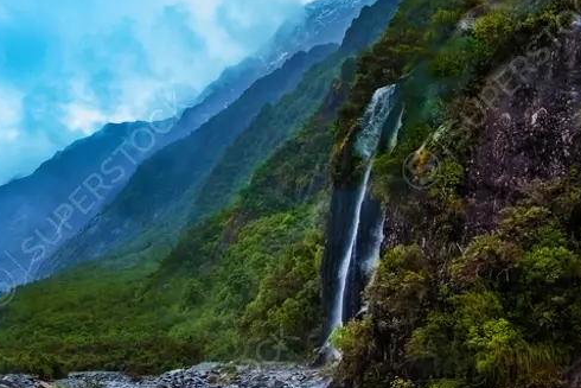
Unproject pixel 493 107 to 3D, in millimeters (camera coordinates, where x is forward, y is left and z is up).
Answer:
(24222, -7491, 3200)

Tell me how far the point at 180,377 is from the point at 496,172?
81.4 ft

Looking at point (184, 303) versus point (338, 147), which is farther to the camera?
point (184, 303)

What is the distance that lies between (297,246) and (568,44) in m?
30.2

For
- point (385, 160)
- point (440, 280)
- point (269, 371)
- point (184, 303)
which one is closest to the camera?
point (440, 280)

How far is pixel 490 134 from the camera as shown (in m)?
23.7

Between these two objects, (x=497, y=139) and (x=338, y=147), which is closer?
(x=497, y=139)

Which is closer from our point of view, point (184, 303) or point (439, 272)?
point (439, 272)

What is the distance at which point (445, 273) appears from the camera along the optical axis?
72.8 feet

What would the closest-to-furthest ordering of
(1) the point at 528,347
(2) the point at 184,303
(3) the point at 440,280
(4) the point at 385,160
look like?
(1) the point at 528,347
(3) the point at 440,280
(4) the point at 385,160
(2) the point at 184,303

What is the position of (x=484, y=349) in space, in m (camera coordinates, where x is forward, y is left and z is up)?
(18.94, -5.76, -4.80)

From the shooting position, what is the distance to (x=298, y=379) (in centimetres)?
3089

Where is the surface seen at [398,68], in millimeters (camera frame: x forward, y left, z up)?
(36218, -6008, 7190)

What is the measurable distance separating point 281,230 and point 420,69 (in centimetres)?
3793

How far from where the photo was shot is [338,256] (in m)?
36.8

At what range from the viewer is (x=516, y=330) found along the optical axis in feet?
61.8

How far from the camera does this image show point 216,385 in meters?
33.9

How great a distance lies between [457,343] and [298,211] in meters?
49.6

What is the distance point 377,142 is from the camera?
1283 inches

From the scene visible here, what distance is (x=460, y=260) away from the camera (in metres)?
21.3

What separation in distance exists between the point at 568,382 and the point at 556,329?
162 centimetres

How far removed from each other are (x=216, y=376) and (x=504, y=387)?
21.8 meters

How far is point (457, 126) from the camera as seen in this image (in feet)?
81.9
